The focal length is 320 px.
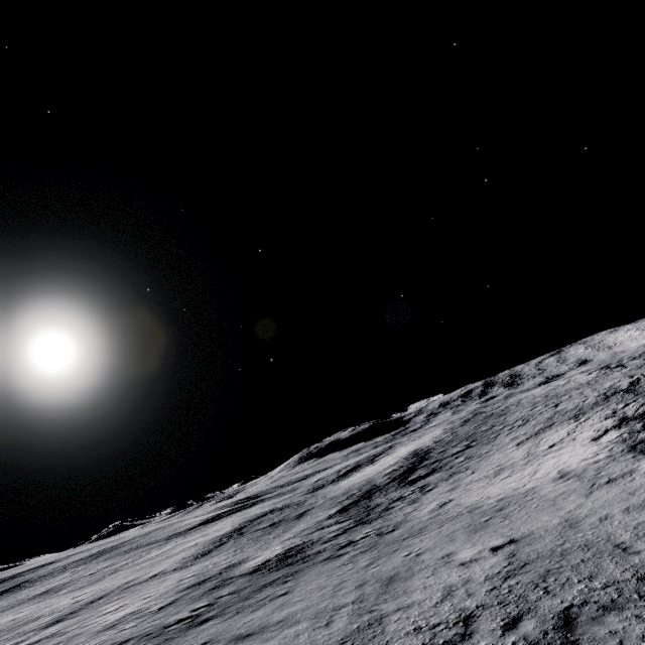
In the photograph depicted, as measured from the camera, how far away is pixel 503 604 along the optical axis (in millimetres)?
7797

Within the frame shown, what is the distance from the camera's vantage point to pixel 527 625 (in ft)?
22.5

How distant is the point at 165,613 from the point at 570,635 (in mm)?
16353

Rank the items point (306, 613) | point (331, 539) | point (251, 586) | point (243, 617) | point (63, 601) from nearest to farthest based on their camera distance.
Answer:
point (306, 613) → point (243, 617) → point (251, 586) → point (331, 539) → point (63, 601)

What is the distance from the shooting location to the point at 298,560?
16.5m

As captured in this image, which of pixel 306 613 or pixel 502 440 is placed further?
pixel 502 440

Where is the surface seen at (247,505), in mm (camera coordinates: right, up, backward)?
(-12419, -30256, -53344)

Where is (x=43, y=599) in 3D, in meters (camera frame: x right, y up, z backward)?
(-27.45, -27.25, -31.77)

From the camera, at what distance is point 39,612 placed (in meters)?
25.8

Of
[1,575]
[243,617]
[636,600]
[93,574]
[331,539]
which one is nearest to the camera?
[636,600]

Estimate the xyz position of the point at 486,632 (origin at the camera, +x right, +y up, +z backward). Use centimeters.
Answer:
(358, -678, -705)

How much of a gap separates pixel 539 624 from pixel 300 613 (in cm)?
733

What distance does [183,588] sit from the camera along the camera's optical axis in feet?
59.1

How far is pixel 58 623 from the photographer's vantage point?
19.7 m

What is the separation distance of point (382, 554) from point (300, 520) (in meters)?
16.1

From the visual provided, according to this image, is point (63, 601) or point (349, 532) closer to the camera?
point (349, 532)

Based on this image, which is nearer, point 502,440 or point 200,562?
point 200,562

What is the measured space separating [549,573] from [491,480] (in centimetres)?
1224

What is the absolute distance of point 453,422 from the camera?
5341cm

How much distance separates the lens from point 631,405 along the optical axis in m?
23.0

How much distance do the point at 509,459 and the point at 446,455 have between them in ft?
29.0

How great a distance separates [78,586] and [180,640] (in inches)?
1282

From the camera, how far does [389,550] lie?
13898 millimetres
